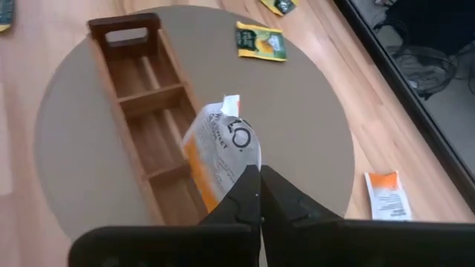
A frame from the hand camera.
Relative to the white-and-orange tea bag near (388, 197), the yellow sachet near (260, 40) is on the left in the image.
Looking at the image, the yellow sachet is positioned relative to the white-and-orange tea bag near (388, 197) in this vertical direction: up.
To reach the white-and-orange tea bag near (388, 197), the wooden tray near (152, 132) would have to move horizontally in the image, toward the right.
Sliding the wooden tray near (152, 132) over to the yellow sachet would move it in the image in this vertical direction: up.
